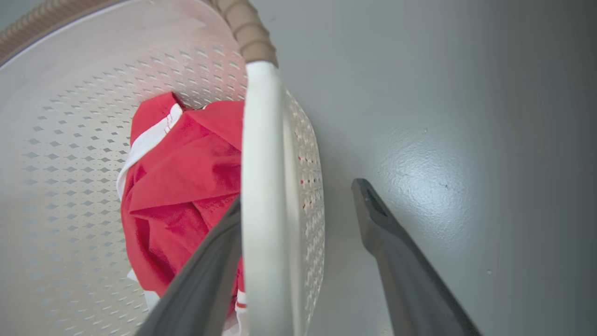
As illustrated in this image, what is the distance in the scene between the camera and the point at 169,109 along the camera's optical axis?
18.4 cm

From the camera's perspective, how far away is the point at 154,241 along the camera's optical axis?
0.162m

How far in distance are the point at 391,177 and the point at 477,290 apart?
10.6cm

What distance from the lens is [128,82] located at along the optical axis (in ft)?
0.561

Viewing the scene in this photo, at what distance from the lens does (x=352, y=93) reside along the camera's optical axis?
19.8 cm

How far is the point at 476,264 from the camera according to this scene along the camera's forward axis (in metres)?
0.169

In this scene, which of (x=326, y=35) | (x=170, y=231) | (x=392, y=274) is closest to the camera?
(x=392, y=274)

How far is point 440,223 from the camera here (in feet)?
0.581

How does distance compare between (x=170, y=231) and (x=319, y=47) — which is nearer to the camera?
(x=170, y=231)

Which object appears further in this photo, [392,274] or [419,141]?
[419,141]

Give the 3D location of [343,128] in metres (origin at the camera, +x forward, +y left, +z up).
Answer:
(0.199, -0.039, 0.035)

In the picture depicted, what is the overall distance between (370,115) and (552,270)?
16.8cm

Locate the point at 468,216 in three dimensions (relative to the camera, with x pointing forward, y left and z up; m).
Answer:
(0.171, -0.129, -0.037)

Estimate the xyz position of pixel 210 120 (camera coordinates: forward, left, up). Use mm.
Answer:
(162, 62, 33)

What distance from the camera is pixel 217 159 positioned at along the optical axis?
152 mm

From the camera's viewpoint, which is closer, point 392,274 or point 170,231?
point 392,274

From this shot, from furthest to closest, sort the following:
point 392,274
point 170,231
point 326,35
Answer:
point 326,35 > point 170,231 > point 392,274

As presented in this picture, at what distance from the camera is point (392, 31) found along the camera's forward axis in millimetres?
190

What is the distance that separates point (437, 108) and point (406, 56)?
5.0 cm

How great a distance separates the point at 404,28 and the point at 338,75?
65mm

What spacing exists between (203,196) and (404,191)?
15.3 centimetres

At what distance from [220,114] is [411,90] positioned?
152 mm

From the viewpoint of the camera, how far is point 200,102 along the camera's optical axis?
0.199 m
